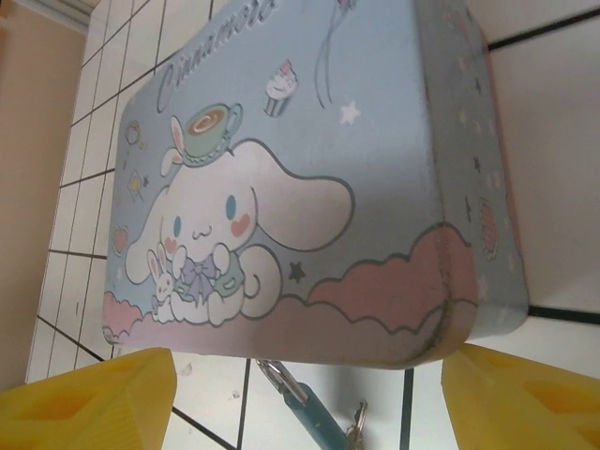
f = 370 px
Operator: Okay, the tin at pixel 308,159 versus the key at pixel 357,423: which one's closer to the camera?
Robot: The tin, by the look of it.
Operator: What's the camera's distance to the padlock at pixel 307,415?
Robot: Estimated at 13.7cm.
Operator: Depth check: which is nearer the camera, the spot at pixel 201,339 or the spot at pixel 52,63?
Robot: The spot at pixel 201,339 is nearer.
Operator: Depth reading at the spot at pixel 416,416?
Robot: I'd say 14.2cm.
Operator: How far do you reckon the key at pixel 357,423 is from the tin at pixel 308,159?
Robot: ~12.0cm
